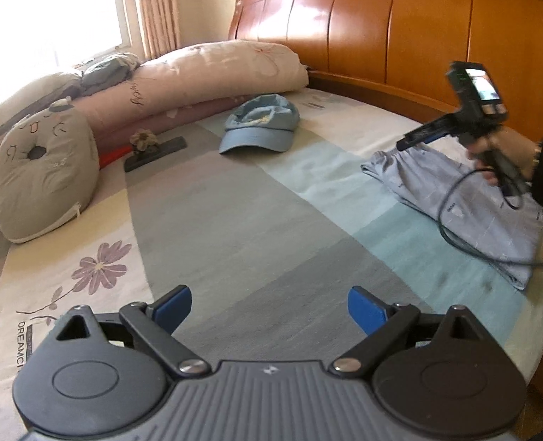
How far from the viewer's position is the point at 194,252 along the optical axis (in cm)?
32.7

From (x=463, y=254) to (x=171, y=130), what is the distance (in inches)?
29.88

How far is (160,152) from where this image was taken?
0.565 metres

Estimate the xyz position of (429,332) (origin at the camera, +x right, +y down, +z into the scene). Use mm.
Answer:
(62, 43, 83)

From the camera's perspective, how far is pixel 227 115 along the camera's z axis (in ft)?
2.407

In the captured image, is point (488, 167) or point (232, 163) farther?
point (232, 163)

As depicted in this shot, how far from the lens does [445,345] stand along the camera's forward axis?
5.9cm

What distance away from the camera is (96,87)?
549 millimetres

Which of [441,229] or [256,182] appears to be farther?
[256,182]

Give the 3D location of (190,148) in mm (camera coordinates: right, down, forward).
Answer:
(-186, -167, 575)

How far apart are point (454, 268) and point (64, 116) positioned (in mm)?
795

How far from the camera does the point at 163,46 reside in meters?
1.728

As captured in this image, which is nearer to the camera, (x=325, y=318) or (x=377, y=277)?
(x=325, y=318)

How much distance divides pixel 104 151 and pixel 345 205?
2.063 feet

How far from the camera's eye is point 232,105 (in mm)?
770

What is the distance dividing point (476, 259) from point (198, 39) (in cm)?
249.4

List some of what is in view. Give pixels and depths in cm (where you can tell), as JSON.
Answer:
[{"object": "grey cushion", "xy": [43, 172]}, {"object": "cable", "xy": [451, 241]}, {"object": "blue cap", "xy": [262, 129], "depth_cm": 52.7}]

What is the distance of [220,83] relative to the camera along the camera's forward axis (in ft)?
2.287
